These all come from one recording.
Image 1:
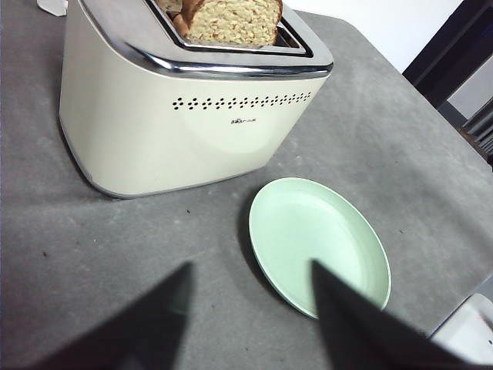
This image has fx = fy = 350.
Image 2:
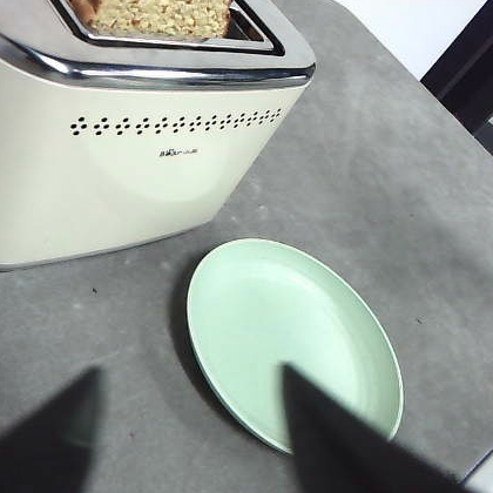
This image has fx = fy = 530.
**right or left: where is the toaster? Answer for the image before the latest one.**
Left

